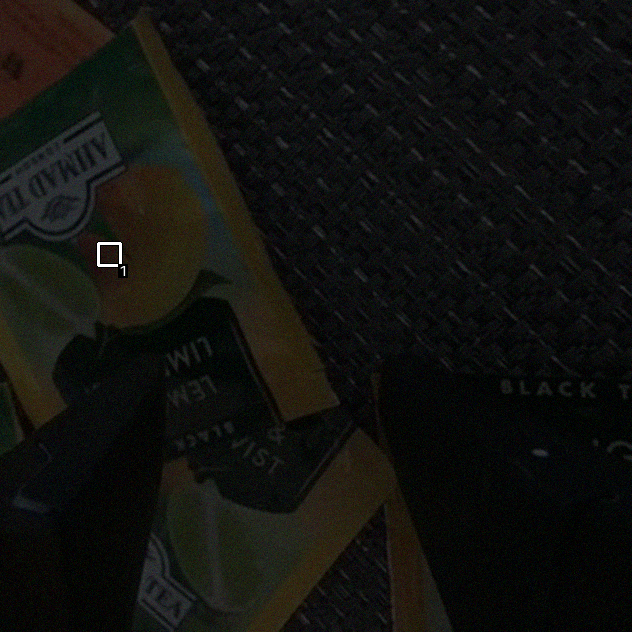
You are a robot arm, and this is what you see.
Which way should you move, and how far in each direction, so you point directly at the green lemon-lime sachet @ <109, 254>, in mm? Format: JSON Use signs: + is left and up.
{"left_mm": 34, "up_mm": 17}
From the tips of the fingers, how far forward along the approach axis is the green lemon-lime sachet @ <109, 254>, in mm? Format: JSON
{"result_mm": 23}
